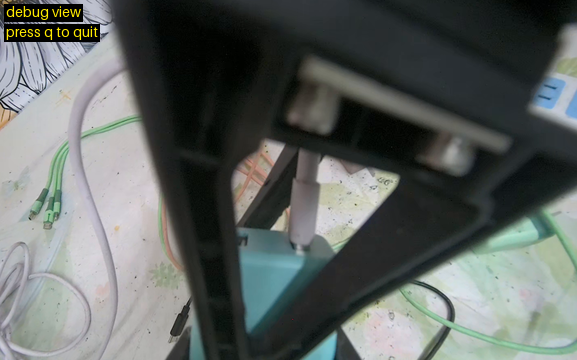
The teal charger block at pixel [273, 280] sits 2.8 in from the camera.
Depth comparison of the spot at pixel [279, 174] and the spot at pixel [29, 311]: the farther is the spot at pixel [29, 311].
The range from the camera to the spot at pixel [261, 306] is 2.8 in.
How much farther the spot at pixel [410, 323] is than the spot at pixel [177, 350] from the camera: 5.3 in.
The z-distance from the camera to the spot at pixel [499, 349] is 7.9 in.
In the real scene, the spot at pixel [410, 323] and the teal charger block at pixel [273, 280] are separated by 7.3 in, point to point.
